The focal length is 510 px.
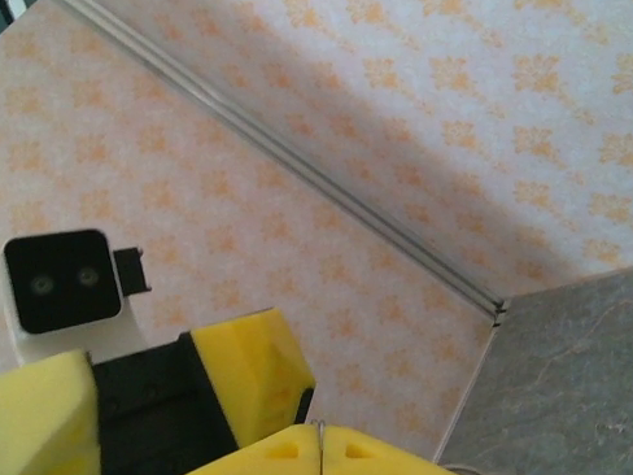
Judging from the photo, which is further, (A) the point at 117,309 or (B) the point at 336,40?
(B) the point at 336,40

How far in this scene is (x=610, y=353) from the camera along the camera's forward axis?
0.582 m

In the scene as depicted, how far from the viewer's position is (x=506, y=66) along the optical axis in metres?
0.522

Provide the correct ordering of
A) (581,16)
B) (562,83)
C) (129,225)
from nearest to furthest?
(581,16) → (562,83) → (129,225)

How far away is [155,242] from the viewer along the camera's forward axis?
2.629ft

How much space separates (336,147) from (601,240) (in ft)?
1.326

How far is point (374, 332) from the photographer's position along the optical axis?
34.20 inches

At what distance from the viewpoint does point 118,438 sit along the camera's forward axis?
19.4 centimetres

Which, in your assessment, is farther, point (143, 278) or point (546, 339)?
point (546, 339)

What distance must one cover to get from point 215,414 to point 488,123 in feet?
1.673

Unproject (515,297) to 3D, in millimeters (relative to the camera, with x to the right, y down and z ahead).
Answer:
(340, 103, 855)

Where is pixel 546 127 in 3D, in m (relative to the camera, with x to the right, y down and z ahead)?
(0.253, -0.120, 0.555)

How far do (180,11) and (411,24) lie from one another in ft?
1.220

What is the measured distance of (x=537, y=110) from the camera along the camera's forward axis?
0.544 meters

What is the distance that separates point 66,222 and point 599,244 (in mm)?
759

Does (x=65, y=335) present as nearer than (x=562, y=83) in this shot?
Yes

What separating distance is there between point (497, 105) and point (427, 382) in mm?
504

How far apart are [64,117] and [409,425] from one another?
75.3 centimetres

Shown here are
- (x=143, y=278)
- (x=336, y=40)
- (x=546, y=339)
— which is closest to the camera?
(x=143, y=278)

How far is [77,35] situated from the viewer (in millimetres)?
843

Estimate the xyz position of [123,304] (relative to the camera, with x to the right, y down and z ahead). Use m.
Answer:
(-0.086, 0.030, 0.226)

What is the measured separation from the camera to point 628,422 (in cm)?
50.1

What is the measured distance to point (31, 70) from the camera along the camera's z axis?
81.0 centimetres
